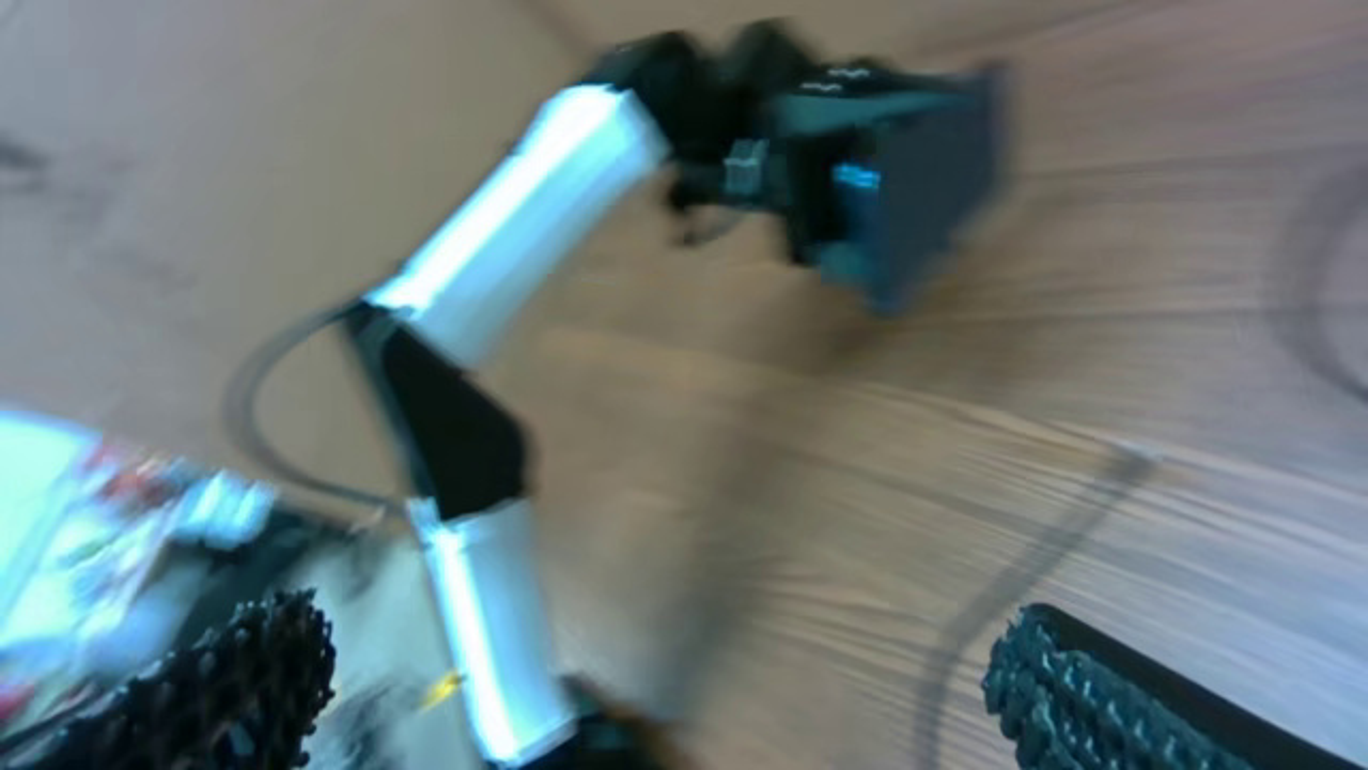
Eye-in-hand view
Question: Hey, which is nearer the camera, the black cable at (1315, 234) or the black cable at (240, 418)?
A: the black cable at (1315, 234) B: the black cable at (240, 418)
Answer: A: the black cable at (1315, 234)

